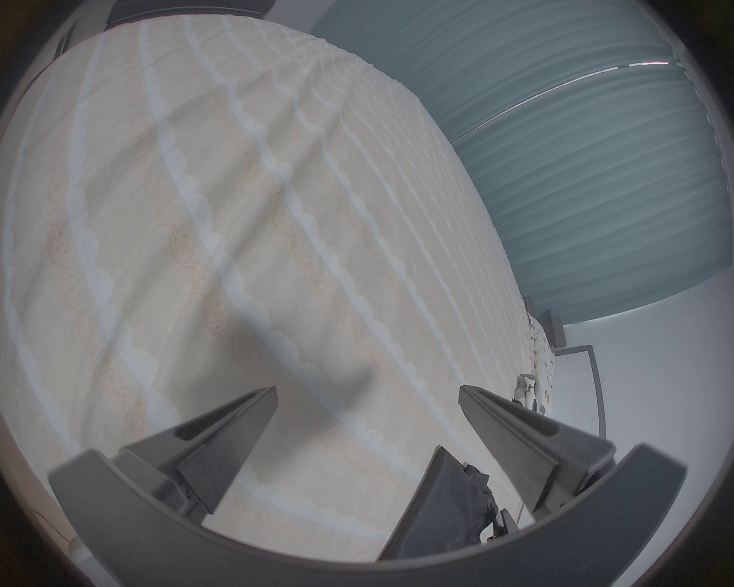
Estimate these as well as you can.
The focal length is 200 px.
Question: how far away is pixel (209, 317) from the camera in this shot
(Unit: inches)
Answer: 3.7 inches

Question: How far would I have to move to get from pixel (289, 268) to pixel (328, 209) in a straight line? (Unit: inches)
Answer: 2.9 inches

Question: Depth ordering question: pixel (289, 268) in front of pixel (363, 160) relative to the camera? Return a boolean.
Answer: true

Question: How far from the camera would you say pixel (317, 385) is? (Unit: inches)
Answer: 5.1 inches

Question: From the camera's point of view, is pixel (328, 209) or pixel (205, 349) farther away?
Answer: pixel (328, 209)

Question: Pixel (489, 233) — depth? (Unit: inches)
Answer: 29.9 inches

